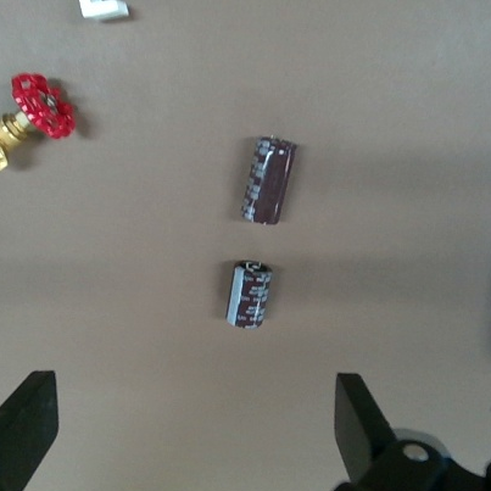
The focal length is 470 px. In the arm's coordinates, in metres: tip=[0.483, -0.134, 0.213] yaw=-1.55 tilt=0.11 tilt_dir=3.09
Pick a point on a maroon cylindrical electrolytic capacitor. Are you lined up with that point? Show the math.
Maroon cylindrical electrolytic capacitor: pixel (274, 154)
Where the gripper would land: (214, 242)
Error right in the picture ~ 0.046 m
Error up in the picture ~ 0.072 m
Picture right, in the arm's axes = (cos(yaw), sin(yaw)) = (cos(-1.55), sin(-1.55)) = (0.021, -1.000)
Picture up, in the arm's axes = (-sin(yaw), cos(yaw)) = (1.000, 0.021)
Move = error right * picture right + error up * picture up = 0.046 * (0.021, -1.000) + 0.072 * (1.000, 0.021) = (0.073, -0.044) m
New position = tip + move = (0.483, -0.134) + (0.073, -0.044) = (0.556, -0.178) m
Distance to move = sqrt(0.073**2 + (-0.044)**2) = 0.085 m
Lined up (within 0.02 m)? 0.085 >= 0.02, so no
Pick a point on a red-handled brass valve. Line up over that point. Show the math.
Red-handled brass valve: pixel (46, 113)
Where the gripper would land: (214, 242)
Error right in the picture ~ -0.110 m
Error up in the picture ~ 0.103 m
Picture right, in the arm's axes = (cos(yaw), sin(yaw)) = (cos(-1.55), sin(-1.55)) = (0.021, -1.000)
Picture up, in the arm's axes = (-sin(yaw), cos(yaw)) = (1.000, 0.021)
Move = error right * picture right + error up * picture up = -0.110 * (0.021, -1.000) + 0.103 * (1.000, 0.021) = (0.101, 0.112) m
New position = tip + move = (0.483, -0.134) + (0.101, 0.112) = (0.584, -0.022) m
Distance to move = sqrt(0.101**2 + 0.112**2) = 0.151 m
Lined up before the move (within 0.02 m)? 0.151 >= 0.02, so no
